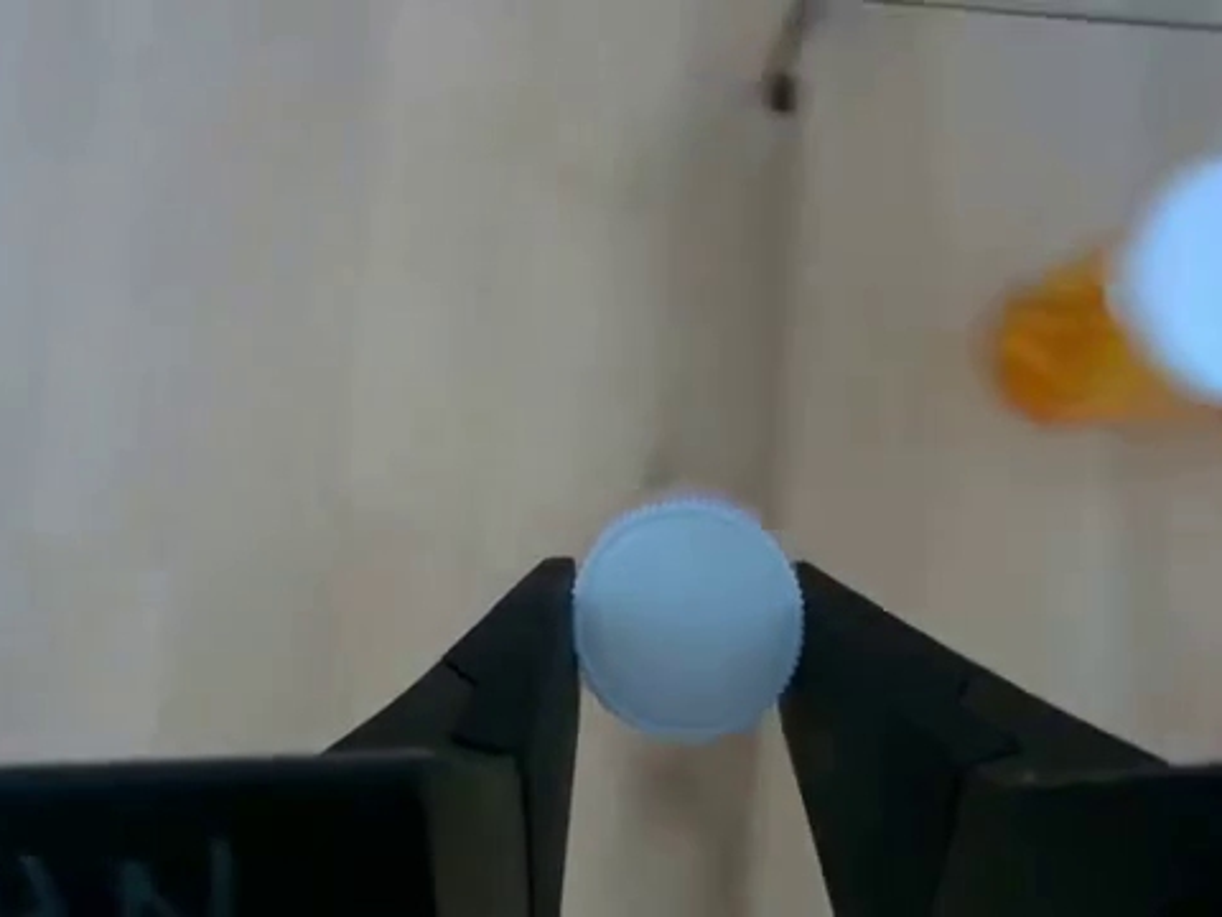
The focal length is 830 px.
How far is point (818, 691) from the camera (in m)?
0.087
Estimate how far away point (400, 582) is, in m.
0.251
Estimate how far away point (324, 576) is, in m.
0.251
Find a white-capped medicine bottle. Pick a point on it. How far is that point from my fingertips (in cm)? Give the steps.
Where the fingertips would meet: pixel (682, 610), depth: about 11.0 cm
White-capped medicine bottle: pixel (691, 620), depth: about 9.1 cm
Forward = object depth - fingertip depth = 9.1 - 11.0 = -1.9 cm
Right of the fingertips: about -0.1 cm
Down from the fingertips: about -0.2 cm
Distance = sqrt(forward^2 + right^2 + down^2) = sqrt((-1.9)^2 + (-0.1)^2 + (-0.2)^2) = 1.9 cm
